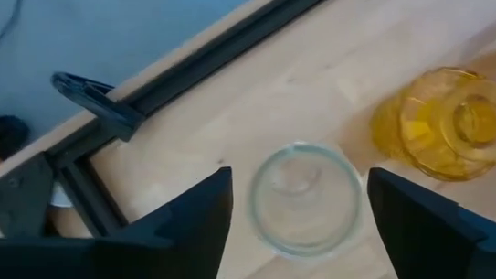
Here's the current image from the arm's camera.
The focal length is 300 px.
> If someone said the camera shows the yellow vase on the gripper's left, would you disagree or agree?
disagree
> To push the yellow vase away from the gripper, which side of it should your hand go on, left or right, as seen from the camera?
left
